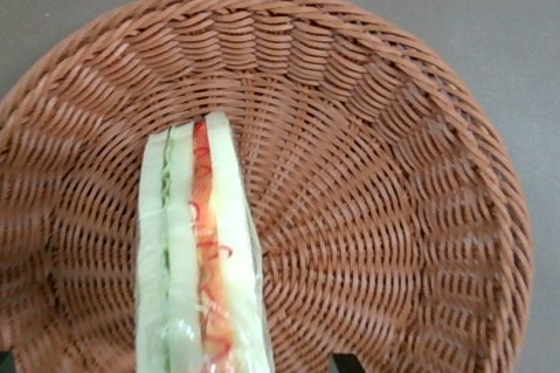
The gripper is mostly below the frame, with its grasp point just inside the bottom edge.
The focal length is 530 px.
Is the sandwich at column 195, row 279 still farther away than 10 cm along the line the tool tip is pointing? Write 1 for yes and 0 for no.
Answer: 0
